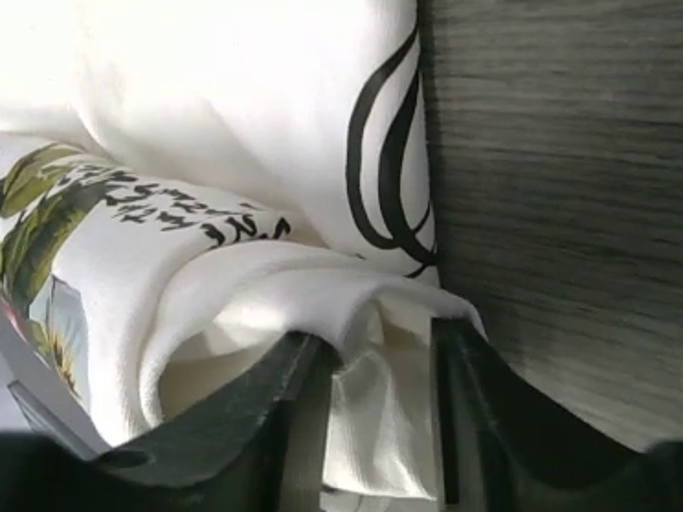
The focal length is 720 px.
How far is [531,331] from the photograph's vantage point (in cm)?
14.4

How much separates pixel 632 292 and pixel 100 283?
0.108m

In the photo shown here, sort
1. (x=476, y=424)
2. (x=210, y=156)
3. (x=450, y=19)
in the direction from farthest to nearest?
(x=210, y=156), (x=450, y=19), (x=476, y=424)

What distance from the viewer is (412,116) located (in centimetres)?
13.2

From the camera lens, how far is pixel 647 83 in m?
0.100

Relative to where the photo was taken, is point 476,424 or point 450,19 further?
point 450,19

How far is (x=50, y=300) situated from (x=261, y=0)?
0.084 meters

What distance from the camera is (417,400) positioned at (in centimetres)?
14.2

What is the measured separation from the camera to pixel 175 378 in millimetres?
148

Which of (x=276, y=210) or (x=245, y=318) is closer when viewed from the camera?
(x=245, y=318)

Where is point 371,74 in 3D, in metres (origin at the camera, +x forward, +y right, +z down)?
(0.130, 0.006, -0.033)

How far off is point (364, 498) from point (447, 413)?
0.045m

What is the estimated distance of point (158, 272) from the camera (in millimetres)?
150

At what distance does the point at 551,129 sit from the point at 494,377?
0.043 m

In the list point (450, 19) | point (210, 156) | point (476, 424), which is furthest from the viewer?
point (210, 156)

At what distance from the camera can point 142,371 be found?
14.3 centimetres

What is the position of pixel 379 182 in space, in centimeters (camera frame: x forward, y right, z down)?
(13.8, 0.7, -1.4)

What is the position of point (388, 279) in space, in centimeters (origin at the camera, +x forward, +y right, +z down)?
(13.3, 0.9, 0.4)

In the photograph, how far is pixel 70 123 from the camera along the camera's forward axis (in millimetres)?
217

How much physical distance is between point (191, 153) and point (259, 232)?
3.6cm

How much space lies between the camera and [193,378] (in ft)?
0.488

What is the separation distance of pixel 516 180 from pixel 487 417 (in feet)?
0.177

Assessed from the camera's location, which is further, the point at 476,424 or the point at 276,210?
the point at 276,210
